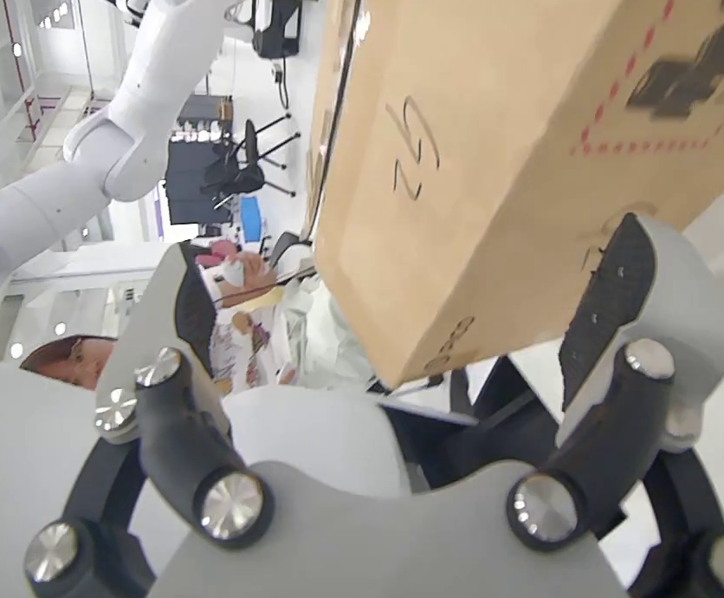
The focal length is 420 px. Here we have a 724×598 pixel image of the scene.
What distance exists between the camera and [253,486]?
0.208 feet

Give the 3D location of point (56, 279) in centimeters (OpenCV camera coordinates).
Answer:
(-400.8, -26.3, 570.8)

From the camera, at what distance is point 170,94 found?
0.520 metres

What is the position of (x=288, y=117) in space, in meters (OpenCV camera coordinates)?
(-0.649, -1.502, 3.314)

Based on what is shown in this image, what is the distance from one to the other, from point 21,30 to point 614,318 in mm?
7533

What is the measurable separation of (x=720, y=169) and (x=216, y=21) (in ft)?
1.742

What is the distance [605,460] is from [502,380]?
0.793m

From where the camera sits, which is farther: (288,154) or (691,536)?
(288,154)

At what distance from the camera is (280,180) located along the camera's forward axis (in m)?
3.634

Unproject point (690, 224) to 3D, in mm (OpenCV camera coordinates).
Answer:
(193, -41, 217)

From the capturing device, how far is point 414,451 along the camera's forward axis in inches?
27.07

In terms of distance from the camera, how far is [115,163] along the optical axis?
22.05 inches

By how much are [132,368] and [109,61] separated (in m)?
7.065

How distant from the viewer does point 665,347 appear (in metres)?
0.074

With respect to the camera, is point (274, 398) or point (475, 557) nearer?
point (475, 557)

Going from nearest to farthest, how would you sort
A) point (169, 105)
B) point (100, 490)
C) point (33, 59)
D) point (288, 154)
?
1. point (100, 490)
2. point (169, 105)
3. point (288, 154)
4. point (33, 59)

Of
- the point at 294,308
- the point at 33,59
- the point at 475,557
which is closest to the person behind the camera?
the point at 475,557

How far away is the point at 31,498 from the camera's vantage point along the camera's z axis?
33.5 centimetres

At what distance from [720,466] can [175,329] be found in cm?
30.5

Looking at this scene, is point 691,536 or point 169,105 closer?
point 691,536

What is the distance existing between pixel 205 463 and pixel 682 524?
0.259ft

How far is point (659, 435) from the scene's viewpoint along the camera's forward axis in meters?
0.066

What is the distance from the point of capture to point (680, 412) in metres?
0.072
